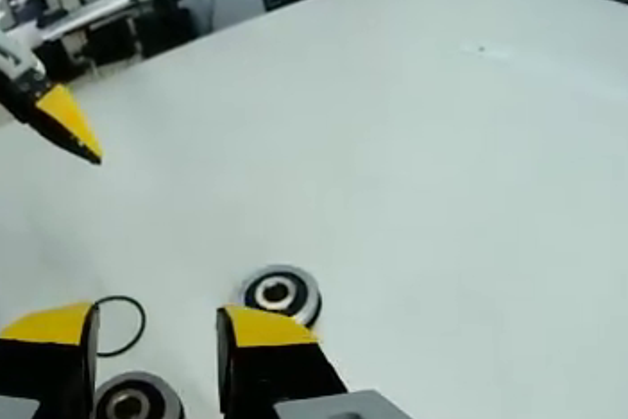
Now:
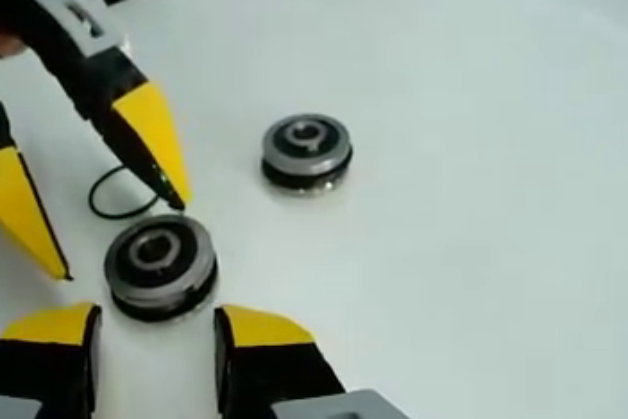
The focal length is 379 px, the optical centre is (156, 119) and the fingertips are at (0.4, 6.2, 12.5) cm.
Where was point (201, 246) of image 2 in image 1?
[168, 403]
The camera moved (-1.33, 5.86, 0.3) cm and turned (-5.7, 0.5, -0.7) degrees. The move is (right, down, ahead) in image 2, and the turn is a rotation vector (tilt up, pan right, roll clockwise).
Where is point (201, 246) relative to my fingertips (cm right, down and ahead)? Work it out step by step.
In image 1: (168, 403)
Lens distortion: too large to triangulate
Depth ≈ 13.1 cm
Right of the camera ≈ 1.6 cm
Down from the camera ≈ 4.6 cm
From the fingertips = (right, down, depth) − fingertips = (1.6, 4.6, 13.1) − (0.4, 6.2, 12.5) = (1.2, -1.6, 0.6) cm
Would the fingertips close on that exact spot? maybe
